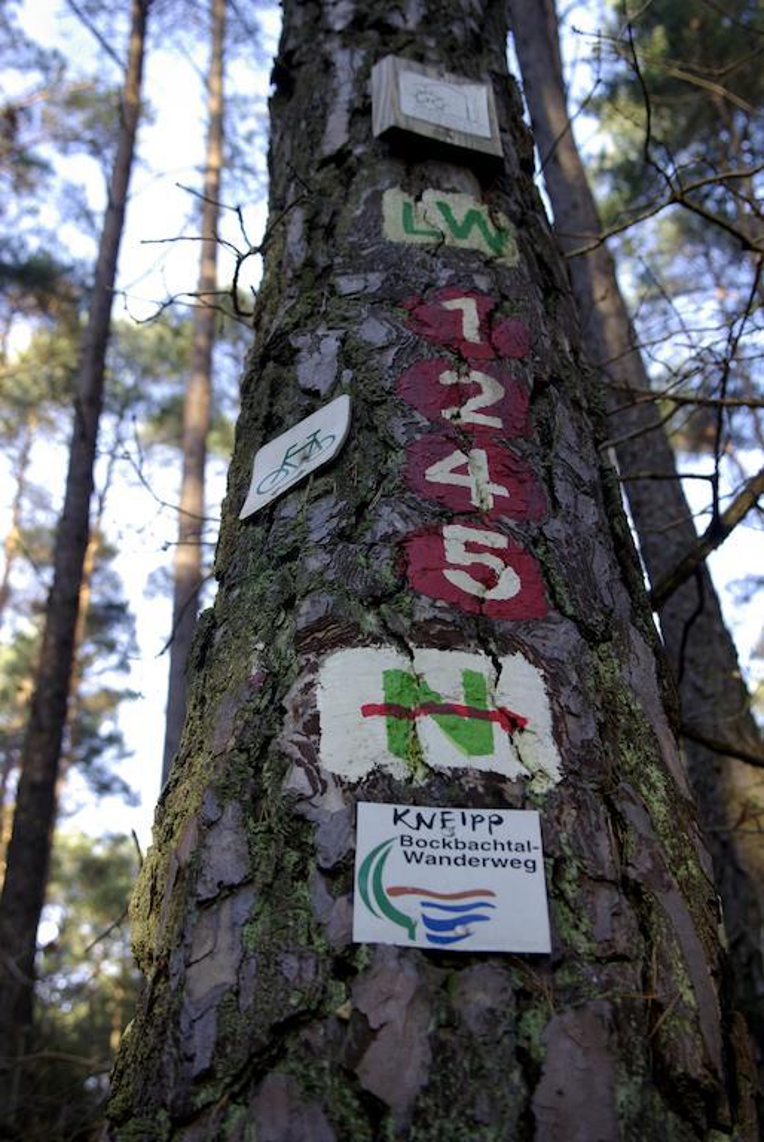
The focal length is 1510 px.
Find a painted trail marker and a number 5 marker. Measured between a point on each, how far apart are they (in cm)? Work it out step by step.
Painted trail marker: at (434, 715), depth ≈ 81.1 cm
Number 5 marker: at (476, 571), depth ≈ 87.6 cm
Offset across the image ≈ 8.2 cm
Depth offset = 87.6 - 81.1 = 6.5 cm
Total distance = √(offset across the image² + depth offset²) = √(8.2² + 6.5²) = 10.5 cm
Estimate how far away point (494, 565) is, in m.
0.880
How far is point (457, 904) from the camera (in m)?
0.749
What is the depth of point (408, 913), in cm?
74.6
